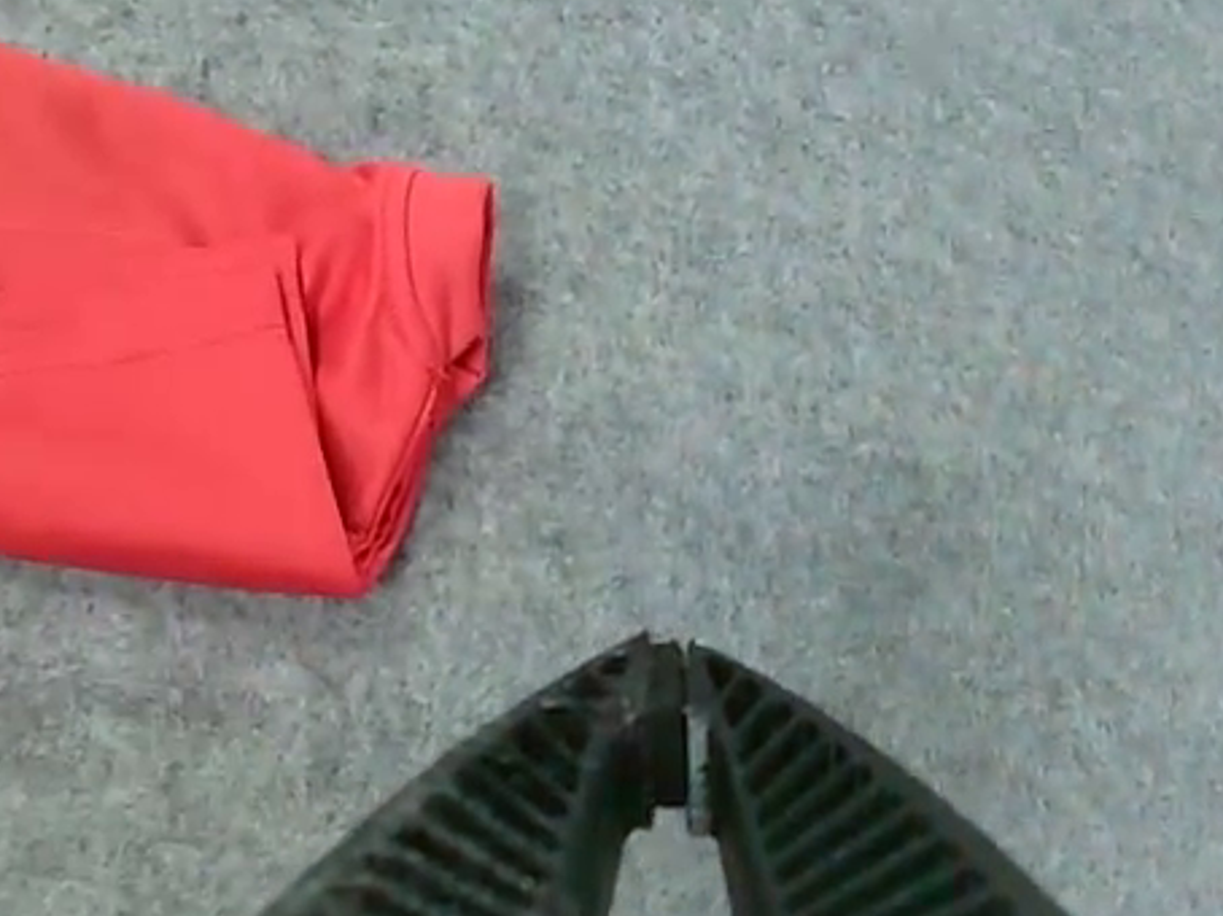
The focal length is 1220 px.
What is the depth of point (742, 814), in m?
0.106
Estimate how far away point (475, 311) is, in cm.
33.1
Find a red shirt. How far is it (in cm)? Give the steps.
Location: (160, 383)
Opposite edges: (151, 574), (214, 115)
Apparent size = √((214 - 151)² + (574 - 115)²) = 463 px
Physical size ≈ 12.3 cm
Distance from the camera = focal length × physical size / apparent size = 1220 × 12.3 / 463 = 32.4 cm
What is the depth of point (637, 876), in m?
0.346
